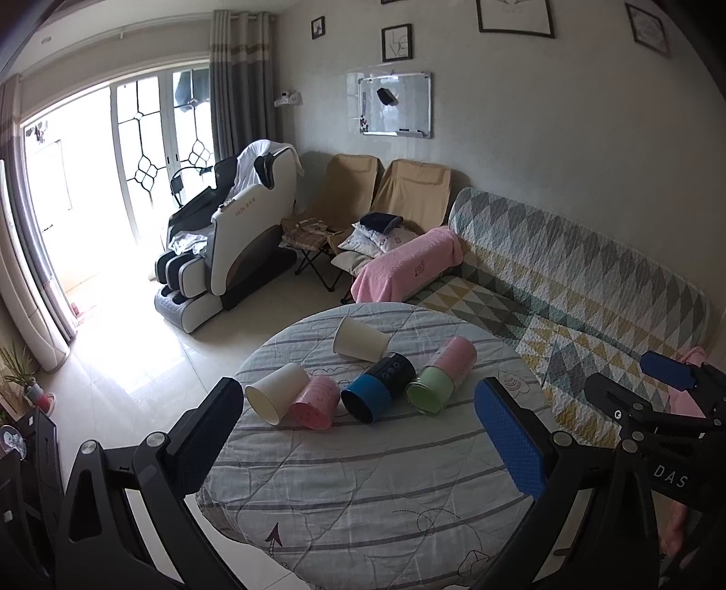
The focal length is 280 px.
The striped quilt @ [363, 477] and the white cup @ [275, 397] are 16.7 cm apart.
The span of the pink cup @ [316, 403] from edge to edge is 5.6 cm.
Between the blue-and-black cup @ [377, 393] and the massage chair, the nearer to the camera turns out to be the blue-and-black cup.
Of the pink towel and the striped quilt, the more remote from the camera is the pink towel.
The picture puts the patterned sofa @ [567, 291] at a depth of 103.7 cm.
